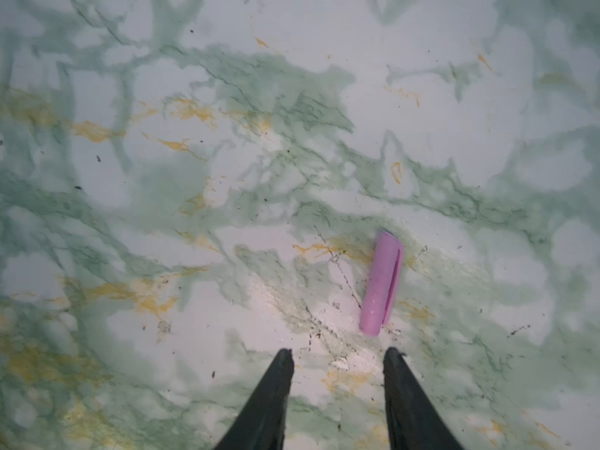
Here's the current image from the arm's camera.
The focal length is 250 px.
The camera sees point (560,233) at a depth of 12 cm.
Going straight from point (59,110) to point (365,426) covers 27 cm.
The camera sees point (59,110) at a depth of 18 cm.
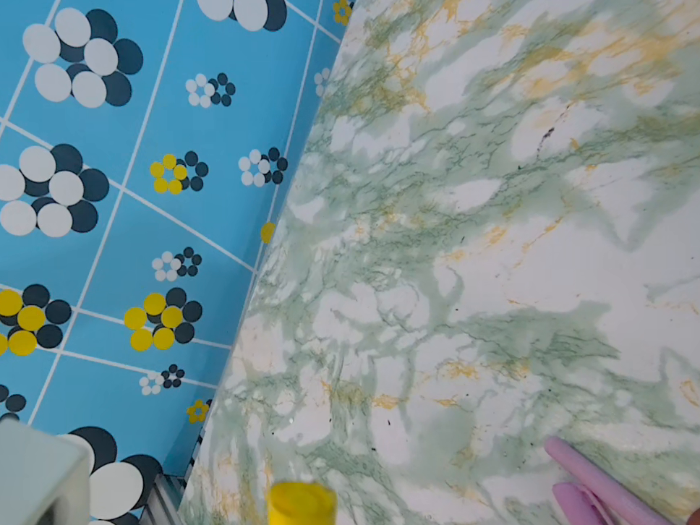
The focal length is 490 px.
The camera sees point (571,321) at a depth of 30 cm.
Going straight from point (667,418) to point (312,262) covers 34 cm.
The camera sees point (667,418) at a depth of 25 cm.
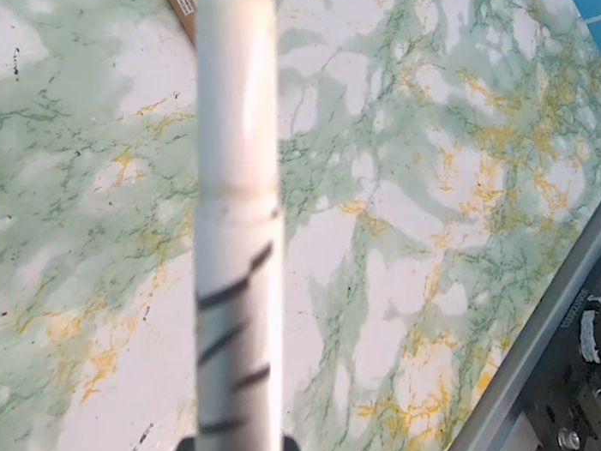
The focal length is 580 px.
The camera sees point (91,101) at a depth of 25 cm.
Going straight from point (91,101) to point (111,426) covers 13 cm.
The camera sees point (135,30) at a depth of 28 cm.
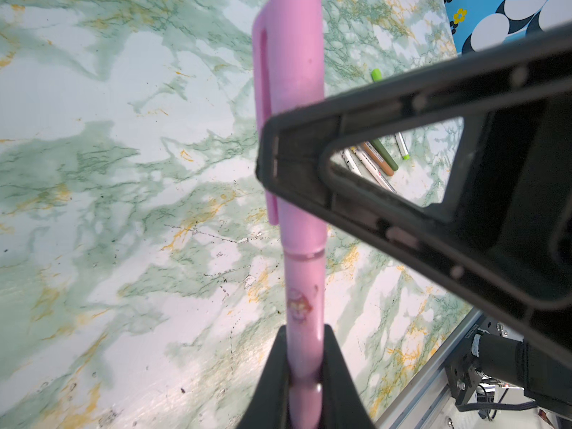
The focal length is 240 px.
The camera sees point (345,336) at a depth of 28 cm.
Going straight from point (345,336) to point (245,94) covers 27 cm.
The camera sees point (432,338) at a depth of 36 cm.
